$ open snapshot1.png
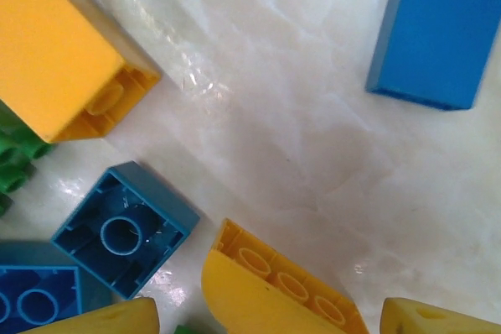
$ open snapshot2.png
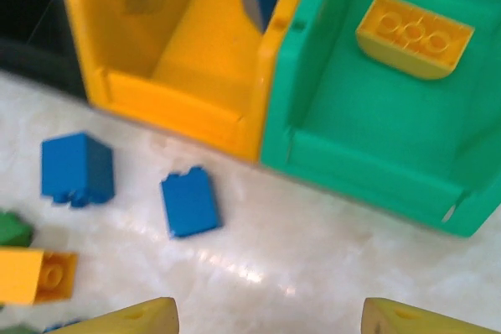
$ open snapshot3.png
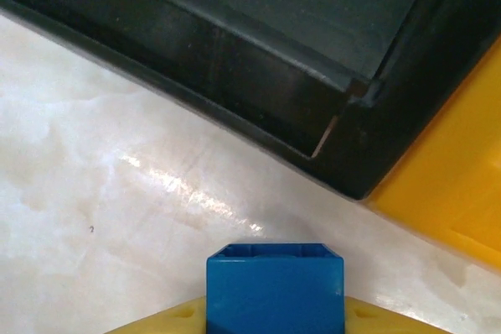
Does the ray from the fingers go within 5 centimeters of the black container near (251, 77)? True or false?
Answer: False
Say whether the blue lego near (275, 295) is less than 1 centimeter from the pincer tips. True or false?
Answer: False
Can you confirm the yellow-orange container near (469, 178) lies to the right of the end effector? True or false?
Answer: True
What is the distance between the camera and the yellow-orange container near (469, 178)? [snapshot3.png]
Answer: Around 6.0 centimeters.
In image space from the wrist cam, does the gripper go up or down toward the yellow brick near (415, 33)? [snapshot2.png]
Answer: The gripper should go up.
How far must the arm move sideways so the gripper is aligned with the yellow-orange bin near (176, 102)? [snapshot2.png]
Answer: Close to 5.4 centimeters left.
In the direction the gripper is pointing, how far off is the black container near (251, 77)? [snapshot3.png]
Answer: The black container near (251, 77) is 0.5 centimeters ahead.
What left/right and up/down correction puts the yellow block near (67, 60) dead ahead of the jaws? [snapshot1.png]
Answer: Move 5.2 centimeters left and 6.6 centimeters up.
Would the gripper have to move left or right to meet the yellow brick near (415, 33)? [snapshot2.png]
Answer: It's right for the yellow brick near (415, 33).
